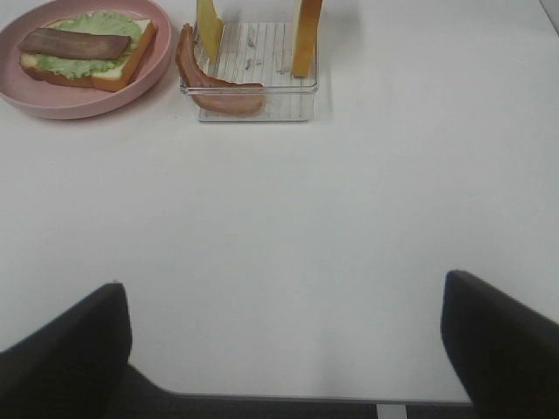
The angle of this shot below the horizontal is 58 deg.
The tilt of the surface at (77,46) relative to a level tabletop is 12 deg.
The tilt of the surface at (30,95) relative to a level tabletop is 8 deg.
